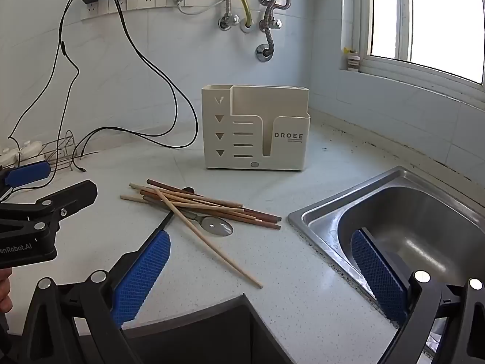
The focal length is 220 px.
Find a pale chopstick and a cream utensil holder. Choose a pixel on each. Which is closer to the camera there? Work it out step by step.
Pale chopstick: pixel (173, 208), depth: about 31.8 cm
Cream utensil holder: pixel (254, 127), depth: about 42.4 cm
Depths: 31.8 < 42.4
Closer: pale chopstick
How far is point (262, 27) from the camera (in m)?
0.645
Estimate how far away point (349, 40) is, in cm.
66.3
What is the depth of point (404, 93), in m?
0.512
